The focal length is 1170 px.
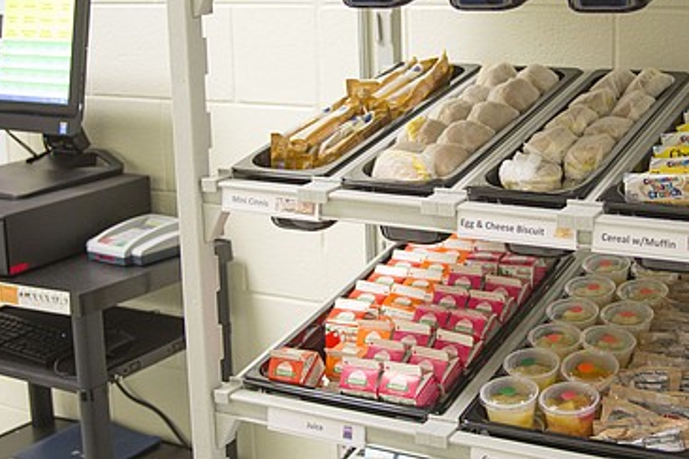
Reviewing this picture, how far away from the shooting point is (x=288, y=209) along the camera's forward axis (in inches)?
68.6

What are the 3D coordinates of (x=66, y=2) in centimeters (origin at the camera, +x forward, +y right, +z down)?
(272, -63, -52)

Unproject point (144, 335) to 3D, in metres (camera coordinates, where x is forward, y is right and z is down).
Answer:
(2.76, -0.46, 0.25)

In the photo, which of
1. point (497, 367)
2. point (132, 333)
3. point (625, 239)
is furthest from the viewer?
point (132, 333)

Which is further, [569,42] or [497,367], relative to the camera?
[569,42]

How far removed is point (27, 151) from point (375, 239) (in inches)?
46.5

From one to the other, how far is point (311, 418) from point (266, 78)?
118cm

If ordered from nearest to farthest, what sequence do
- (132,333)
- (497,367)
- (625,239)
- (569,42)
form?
(625,239) → (497,367) → (569,42) → (132,333)

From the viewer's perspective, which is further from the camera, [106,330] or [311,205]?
[106,330]

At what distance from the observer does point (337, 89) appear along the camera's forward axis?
270 cm

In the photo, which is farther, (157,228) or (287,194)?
(157,228)

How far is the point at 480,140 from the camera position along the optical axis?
181 centimetres

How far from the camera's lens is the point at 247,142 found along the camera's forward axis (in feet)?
9.44

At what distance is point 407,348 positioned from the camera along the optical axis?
1879 mm

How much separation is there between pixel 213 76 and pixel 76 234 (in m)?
0.51

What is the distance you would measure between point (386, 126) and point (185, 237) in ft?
1.23

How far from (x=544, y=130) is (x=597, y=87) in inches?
8.8

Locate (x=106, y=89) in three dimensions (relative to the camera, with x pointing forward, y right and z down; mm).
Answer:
(3088, -618, -366)

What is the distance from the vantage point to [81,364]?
243cm

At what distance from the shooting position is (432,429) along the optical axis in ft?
5.66

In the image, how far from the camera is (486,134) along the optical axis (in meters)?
1.83

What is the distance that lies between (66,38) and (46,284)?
23.8 inches

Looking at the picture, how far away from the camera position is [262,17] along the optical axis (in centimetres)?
277
